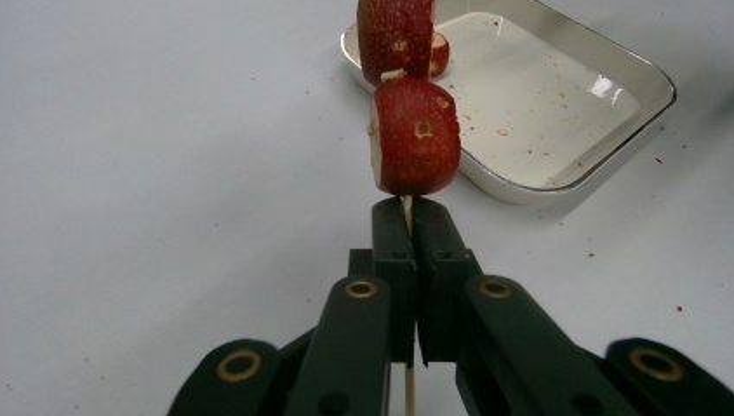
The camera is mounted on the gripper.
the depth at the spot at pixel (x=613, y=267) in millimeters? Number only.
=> 159
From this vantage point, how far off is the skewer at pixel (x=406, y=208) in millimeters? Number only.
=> 89
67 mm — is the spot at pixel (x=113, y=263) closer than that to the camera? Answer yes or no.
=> no
